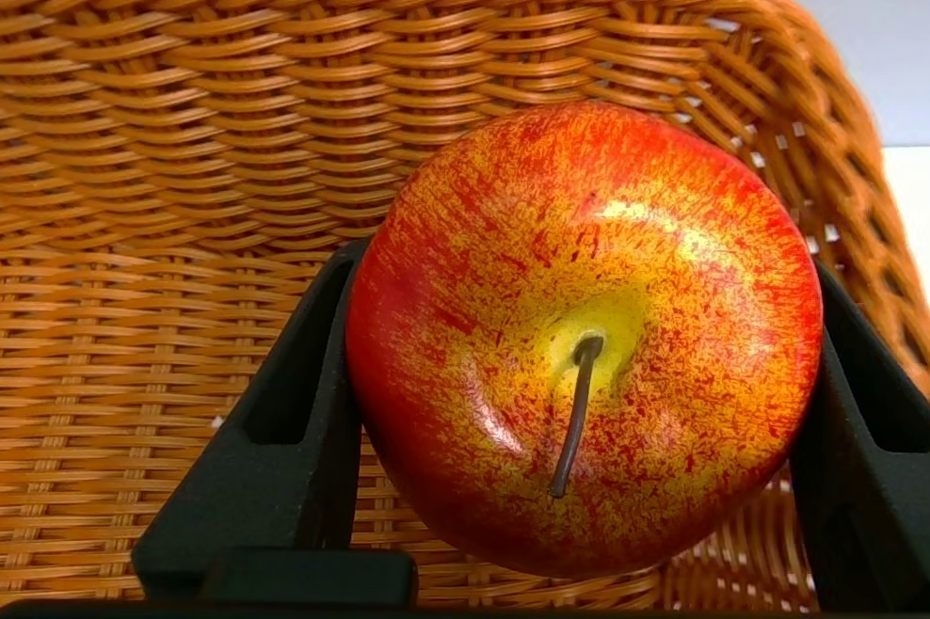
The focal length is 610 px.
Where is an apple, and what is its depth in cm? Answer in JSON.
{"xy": [586, 314], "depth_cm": 8.4}
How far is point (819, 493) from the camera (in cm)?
9.1
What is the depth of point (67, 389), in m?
0.174
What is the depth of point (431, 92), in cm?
15.2
